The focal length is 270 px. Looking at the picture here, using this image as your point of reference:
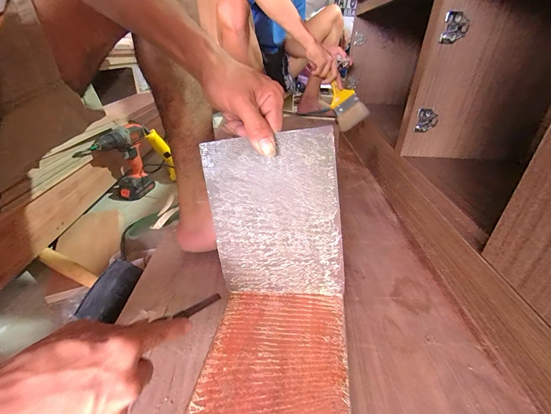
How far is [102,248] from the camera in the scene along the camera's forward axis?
63.3 cm

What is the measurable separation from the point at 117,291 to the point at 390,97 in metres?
1.182

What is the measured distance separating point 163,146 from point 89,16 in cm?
59.0

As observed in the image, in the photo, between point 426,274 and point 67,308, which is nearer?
point 426,274

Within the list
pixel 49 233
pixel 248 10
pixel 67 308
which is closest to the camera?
pixel 67 308

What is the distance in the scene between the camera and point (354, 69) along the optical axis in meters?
1.259

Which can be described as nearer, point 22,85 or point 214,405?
point 214,405

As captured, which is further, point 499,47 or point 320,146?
point 499,47

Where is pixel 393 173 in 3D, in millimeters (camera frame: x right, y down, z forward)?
(281, -80, 652)

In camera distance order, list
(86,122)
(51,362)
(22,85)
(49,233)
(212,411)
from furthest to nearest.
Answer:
(49,233) → (86,122) → (22,85) → (212,411) → (51,362)

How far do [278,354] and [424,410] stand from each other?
160 millimetres

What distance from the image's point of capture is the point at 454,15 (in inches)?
20.36

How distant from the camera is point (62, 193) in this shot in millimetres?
663

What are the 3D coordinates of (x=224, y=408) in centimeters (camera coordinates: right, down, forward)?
(-4.9, 19.2, 26.1)

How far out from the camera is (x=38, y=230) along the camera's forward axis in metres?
0.587

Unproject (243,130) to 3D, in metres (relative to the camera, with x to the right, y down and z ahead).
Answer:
(-0.036, -0.086, 0.310)

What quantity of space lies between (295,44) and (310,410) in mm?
1315

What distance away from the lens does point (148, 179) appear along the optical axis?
99.0cm

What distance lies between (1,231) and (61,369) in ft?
1.632

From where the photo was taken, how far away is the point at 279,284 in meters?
0.360

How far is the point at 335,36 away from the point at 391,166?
0.957 m

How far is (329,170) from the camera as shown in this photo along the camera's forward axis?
0.321 metres

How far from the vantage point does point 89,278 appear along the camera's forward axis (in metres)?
0.530
